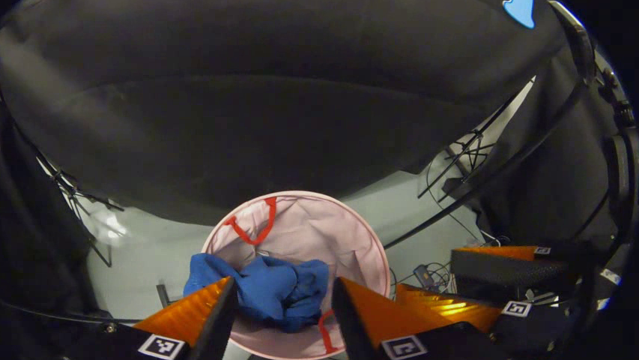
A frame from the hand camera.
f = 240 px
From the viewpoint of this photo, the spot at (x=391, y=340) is 8 centimetres away.
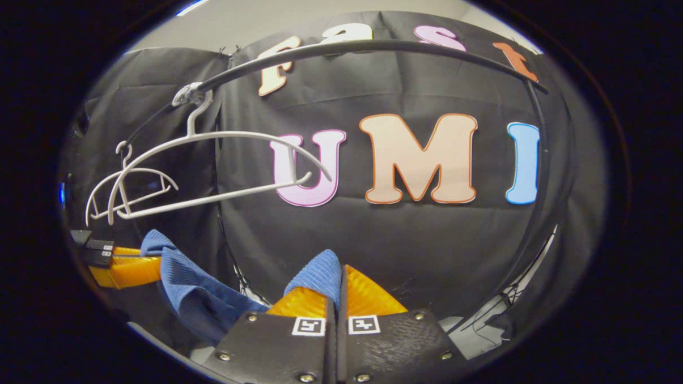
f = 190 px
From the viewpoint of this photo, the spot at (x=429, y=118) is 44 centimetres away.
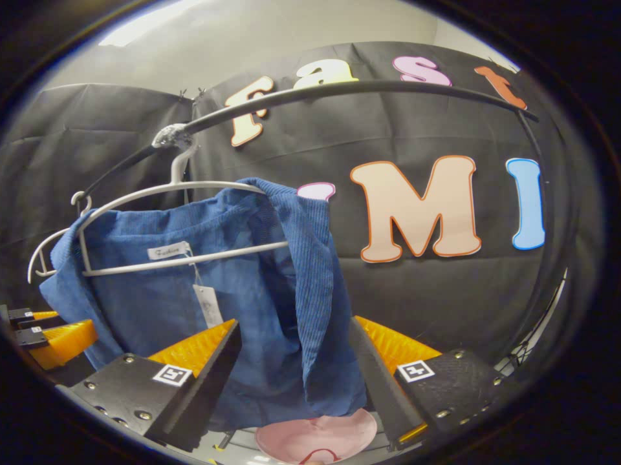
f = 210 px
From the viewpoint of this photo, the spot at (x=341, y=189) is 58 centimetres away.
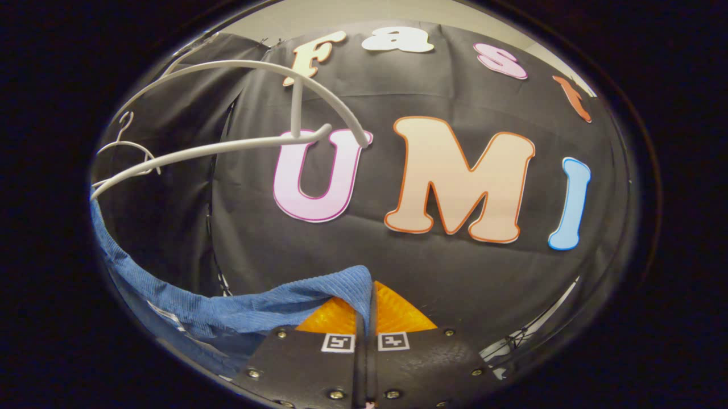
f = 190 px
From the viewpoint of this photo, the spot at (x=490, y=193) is 34 centimetres away.
